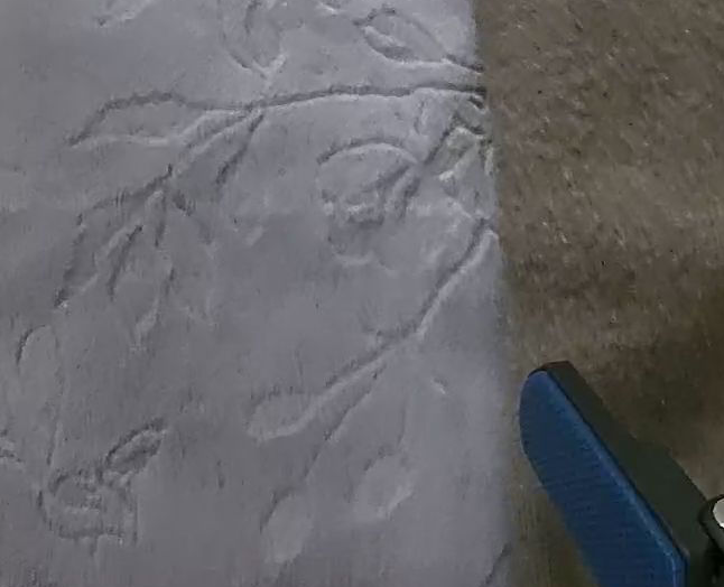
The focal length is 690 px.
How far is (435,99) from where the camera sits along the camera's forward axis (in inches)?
6.85

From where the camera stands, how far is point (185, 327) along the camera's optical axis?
0.519ft

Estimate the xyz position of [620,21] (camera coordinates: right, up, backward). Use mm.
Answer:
(65, 62, -151)

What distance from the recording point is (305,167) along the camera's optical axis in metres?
0.166

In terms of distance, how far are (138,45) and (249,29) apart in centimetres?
2.9

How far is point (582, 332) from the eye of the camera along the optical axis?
0.154 meters

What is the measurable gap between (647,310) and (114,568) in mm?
136

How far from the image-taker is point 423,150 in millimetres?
173

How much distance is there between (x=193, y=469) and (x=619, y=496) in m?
0.101

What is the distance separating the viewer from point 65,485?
15.0cm

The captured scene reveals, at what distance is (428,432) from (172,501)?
0.063 meters

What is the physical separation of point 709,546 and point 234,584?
0.114 metres

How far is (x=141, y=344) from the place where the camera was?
0.156 meters

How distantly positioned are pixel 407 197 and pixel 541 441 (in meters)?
0.077

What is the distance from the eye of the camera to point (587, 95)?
15.6 centimetres

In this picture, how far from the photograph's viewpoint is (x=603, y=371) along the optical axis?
0.504 ft

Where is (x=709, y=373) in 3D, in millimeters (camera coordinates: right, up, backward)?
(85, -22, -153)

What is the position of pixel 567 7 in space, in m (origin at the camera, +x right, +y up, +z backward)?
(0.053, 0.067, -0.156)
